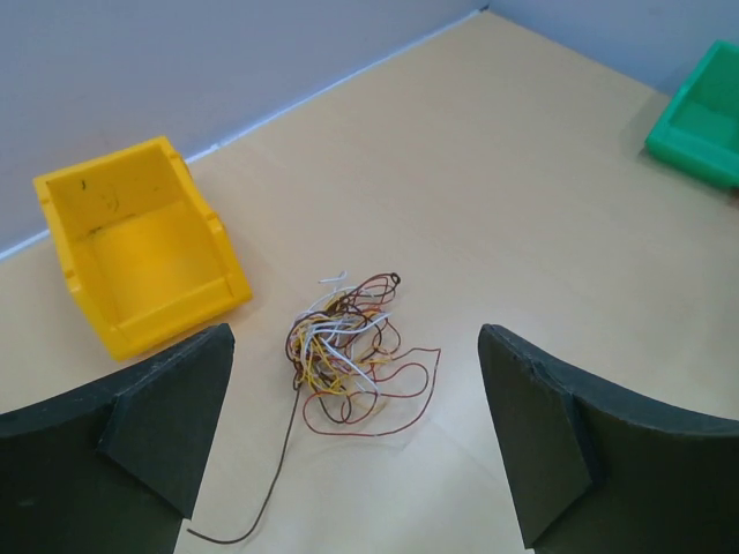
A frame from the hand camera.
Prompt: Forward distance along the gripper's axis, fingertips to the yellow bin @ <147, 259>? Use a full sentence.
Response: The forward distance from the fingertips along the gripper's pointing direction to the yellow bin @ <147, 259> is 21.6 cm.

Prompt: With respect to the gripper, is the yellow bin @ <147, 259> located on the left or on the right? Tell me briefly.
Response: The yellow bin @ <147, 259> is positioned to the gripper's left.

